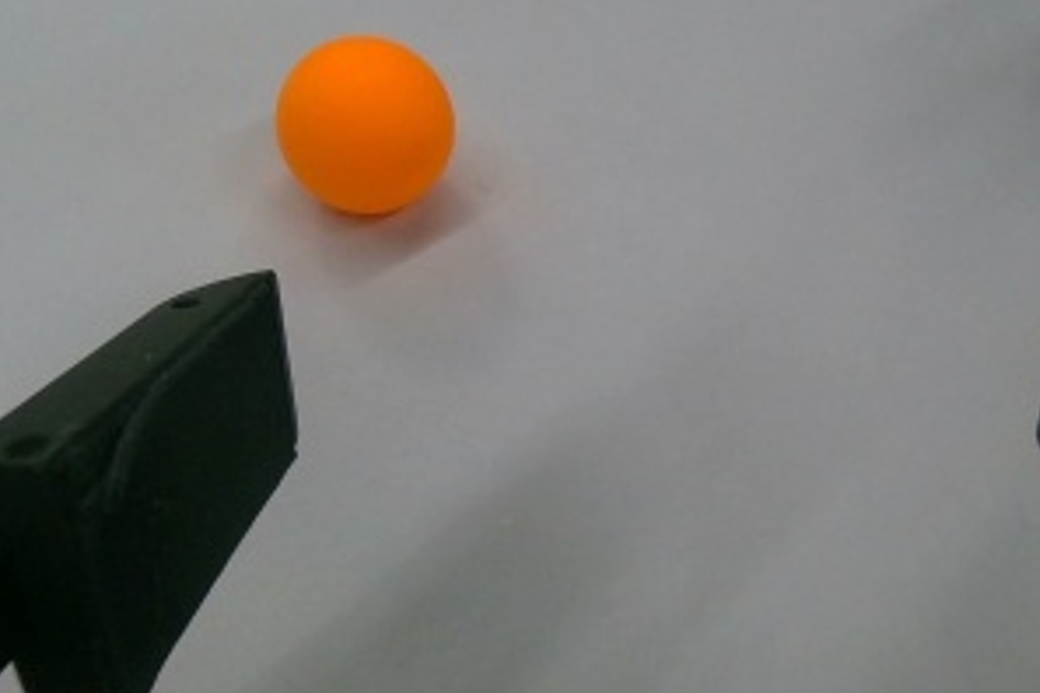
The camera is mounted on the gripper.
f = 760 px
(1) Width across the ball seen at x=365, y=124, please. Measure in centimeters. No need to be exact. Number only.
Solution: 4
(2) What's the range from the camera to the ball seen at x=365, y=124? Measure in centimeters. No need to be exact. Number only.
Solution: 16
